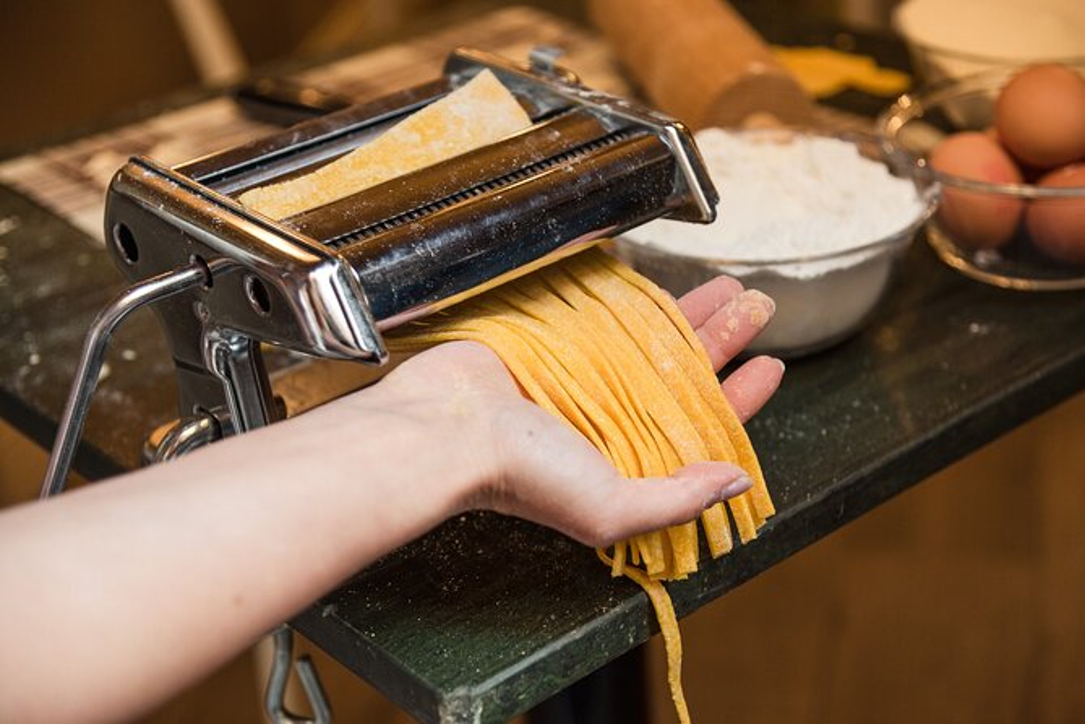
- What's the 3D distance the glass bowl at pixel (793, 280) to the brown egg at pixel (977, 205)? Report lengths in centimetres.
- 12.5 cm
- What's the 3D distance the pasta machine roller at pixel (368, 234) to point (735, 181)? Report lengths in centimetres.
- 23.0 cm
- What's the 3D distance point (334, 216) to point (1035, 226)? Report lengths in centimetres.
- 33.9 cm
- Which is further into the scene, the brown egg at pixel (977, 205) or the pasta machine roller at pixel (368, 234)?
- the brown egg
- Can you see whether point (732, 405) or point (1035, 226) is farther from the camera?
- point (1035, 226)
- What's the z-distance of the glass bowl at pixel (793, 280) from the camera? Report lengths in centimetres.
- 90.3 cm
